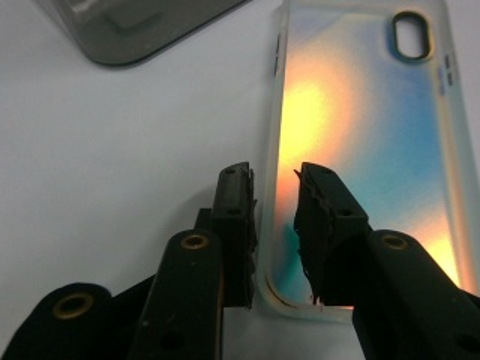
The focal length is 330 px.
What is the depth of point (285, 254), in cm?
10.6
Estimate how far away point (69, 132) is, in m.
0.128
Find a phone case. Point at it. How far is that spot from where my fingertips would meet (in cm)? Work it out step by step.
Where the fingertips would meet: pixel (274, 198), depth ≈ 11.2 cm
Phone case: pixel (369, 114), depth ≈ 13.4 cm
Ahead = object depth - fingertip depth = 13.4 - 11.2 = 2.2 cm
Right of the fingertips ≈ 4.2 cm
Down from the fingertips ≈ -3.3 cm
Straight-line distance = sqrt(ahead^2 + right^2 + down^2) = sqrt(2.2^2 + 4.2^2 + (-3.3)^2) = 5.8 cm
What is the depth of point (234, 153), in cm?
12.5
